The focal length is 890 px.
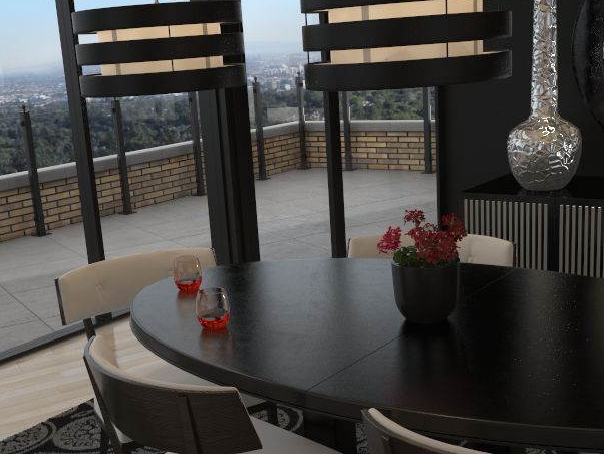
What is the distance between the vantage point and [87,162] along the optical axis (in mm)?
4960

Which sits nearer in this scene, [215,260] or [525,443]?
[525,443]

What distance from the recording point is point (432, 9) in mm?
2157

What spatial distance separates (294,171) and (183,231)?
0.81 metres

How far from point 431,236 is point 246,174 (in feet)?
11.9

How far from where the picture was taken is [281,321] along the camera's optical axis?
2530 millimetres

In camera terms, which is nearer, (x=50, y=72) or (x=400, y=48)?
(x=400, y=48)

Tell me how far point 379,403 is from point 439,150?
3239mm

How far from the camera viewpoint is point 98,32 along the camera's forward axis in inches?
110

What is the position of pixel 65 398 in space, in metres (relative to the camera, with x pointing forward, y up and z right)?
(4.07, -0.80, -1.11)

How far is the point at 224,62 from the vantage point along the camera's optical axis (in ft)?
18.7

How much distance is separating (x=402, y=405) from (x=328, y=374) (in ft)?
0.85

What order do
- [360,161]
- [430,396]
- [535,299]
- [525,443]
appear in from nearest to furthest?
[525,443]
[430,396]
[535,299]
[360,161]

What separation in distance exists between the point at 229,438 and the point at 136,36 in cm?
130

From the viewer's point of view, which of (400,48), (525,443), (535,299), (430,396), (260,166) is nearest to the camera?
(525,443)

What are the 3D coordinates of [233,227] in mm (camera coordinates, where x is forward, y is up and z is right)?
(5923, -5, -461)

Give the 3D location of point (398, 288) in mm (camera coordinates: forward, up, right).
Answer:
(2425, -169, 263)

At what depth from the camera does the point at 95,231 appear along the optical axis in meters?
5.04

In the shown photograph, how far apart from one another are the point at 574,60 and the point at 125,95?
2664 mm

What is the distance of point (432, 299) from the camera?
7.82 ft

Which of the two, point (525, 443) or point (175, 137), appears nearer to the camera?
point (525, 443)

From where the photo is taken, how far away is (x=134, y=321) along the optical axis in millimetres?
2627

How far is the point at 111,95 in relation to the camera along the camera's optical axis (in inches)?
105
